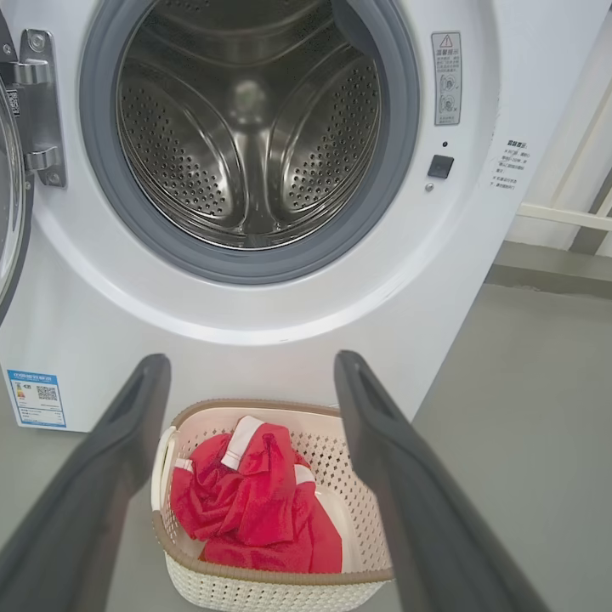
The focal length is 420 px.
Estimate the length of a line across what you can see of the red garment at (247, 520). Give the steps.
Actual size ≈ 15.6 cm
Edge pixels: (204, 545), (313, 482)
Size in pixels = sqrt((313 - 204)^2 + (545 - 482)^2) = 126 px
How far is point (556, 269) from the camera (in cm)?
130.7
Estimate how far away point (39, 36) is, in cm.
37.3
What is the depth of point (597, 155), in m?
1.252
